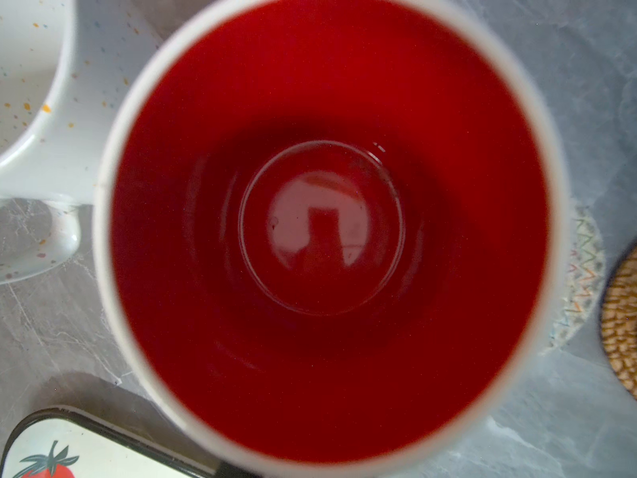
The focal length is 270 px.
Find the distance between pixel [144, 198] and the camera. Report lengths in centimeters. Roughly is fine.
Looks like 6 centimeters.
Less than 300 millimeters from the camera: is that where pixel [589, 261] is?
yes
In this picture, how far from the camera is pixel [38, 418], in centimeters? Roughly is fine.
Looks like 17 centimeters.
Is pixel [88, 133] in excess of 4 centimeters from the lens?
yes
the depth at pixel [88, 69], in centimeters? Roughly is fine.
Its depth is about 7 centimeters.
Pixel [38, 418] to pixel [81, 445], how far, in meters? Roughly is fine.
About 0.03 meters.
